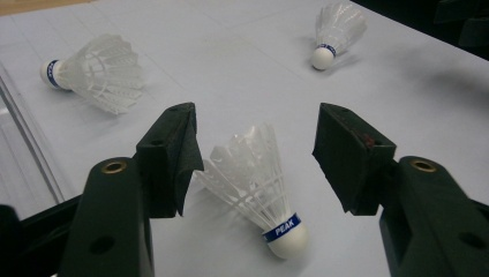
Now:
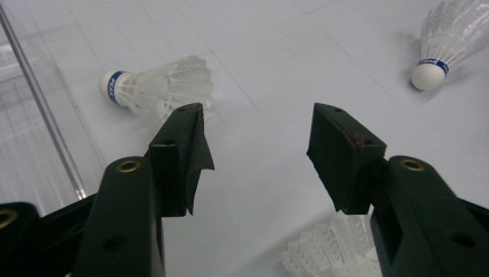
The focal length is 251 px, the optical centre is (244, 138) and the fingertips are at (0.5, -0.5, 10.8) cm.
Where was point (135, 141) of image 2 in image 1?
[72, 116]
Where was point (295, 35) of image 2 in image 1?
[217, 42]
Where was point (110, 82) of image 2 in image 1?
[48, 70]
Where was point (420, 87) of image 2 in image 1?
[320, 67]
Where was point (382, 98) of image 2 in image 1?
[290, 77]
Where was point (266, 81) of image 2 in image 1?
[192, 70]
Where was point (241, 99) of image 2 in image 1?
[169, 82]
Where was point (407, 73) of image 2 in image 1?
[309, 60]
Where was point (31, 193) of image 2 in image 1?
out of view
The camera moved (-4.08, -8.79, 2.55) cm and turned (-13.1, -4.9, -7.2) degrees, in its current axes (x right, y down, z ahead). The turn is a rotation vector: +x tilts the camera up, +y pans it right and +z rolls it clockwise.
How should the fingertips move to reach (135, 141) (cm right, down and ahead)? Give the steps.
Match in image 1: (72, 116)
Lens distortion: small
With the camera's turn undone = (72, 116) rotated by (13.1, 4.9, 7.2) degrees = (101, 38)
Disparity in y = 38 − 141 = -103 px
Pixels from centre = 38 − 138 = -100 px
Depth = (focal length × move down − pixels from centre × move ahead) ÷ disparity = (251 × (-8.79) − (-100) × 2.55) ÷ (-103) = (-2206.29 − (-255)) ÷ (-103) = -1951.29 ÷ (-103) = 18.9 cm
Right of the camera = (x − centre x) × depth ÷ focal length = (135 − 244) × 18.9 ÷ 251 = -8.2 cm
Down from the camera = (y − centre y) × depth ÷ focal length = (141 − 138) × 18.9 ÷ 251 = 0.2 cm
From the fingertips = (right, down, depth) − fingertips = (-8.2, 0.2, 18.9) − (0.5, -0.5, 10.8) = (-8.7, 0.7, 8.1) cm
Between the fingers? no
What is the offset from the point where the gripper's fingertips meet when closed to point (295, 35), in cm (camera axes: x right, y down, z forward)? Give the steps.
Match in image 1: (217, 42)
Lens distortion: small
With the camera's turn undone = (217, 42) rotated by (13.1, 4.9, 7.2) degrees = (254, -33)
Disparity in y = -33 − 35 = -68 px
Pixels from centre = -33 − 138 = -171 px
Depth = (focal length × move down − pixels from centre × move ahead) ÷ disparity = (251 × (-8.79) − (-171) × 2.55) ÷ (-68) = (-2206.29 − (-436.05)) ÷ (-68) = -1770.24 ÷ (-68) = 26.0 cm
Right of the camera = (x − centre x) × depth ÷ focal length = (295 − 244) × 26.0 ÷ 251 = 5.3 cm
Down from the camera = (y − centre y) × depth ÷ focal length = (35 − 138) × 26.0 ÷ 251 = -10.7 cm
From the fingertips = (right, down, depth) − fingertips = (5.3, -10.7, 26.0) − (0.5, -0.5, 10.8) = (4.8, -10.2, 15.2) cm
Between the fingers? no
